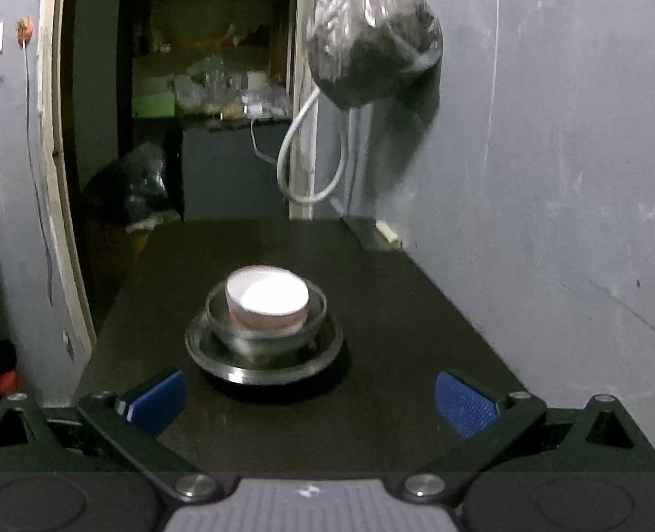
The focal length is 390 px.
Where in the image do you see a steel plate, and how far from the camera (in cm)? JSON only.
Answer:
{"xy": [248, 373], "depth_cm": 34.0}

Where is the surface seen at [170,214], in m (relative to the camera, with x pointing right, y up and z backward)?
(-0.798, 0.270, -1.866)

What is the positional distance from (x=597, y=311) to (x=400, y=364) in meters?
0.220

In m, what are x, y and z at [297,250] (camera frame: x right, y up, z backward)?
(-0.053, 0.028, -0.690)

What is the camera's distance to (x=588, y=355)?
0.303 metres

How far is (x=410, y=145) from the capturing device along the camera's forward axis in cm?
67.5

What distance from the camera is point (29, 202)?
0.870 meters

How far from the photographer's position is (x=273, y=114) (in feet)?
4.687

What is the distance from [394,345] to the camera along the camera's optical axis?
449 mm

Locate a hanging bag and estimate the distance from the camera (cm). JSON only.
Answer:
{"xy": [374, 49], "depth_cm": 53.0}

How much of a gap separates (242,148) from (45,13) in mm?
852

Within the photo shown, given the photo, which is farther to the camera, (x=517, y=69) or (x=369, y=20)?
(x=369, y=20)

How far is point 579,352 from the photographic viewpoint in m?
0.315

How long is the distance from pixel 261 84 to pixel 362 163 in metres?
1.442

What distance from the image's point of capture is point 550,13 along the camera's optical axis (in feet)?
0.982

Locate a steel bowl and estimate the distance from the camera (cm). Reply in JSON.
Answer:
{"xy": [264, 341], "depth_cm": 36.0}

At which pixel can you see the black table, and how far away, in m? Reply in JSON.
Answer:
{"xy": [411, 333], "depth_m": 0.473}

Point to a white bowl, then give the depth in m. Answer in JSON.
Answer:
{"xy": [267, 299], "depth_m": 0.386}

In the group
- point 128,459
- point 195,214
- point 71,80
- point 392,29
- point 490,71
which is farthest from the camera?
point 195,214

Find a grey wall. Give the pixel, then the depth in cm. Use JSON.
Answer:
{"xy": [569, 175], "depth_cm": 32.4}

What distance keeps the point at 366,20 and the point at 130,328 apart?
1.816ft

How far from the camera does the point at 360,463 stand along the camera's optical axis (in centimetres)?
29.0

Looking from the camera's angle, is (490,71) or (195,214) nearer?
(490,71)
